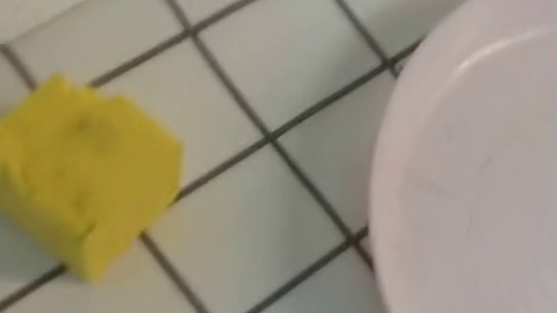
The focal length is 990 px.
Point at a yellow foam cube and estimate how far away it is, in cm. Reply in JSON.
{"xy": [77, 173], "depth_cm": 25.1}
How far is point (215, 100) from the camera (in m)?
0.30
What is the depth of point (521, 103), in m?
0.33
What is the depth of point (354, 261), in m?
0.30
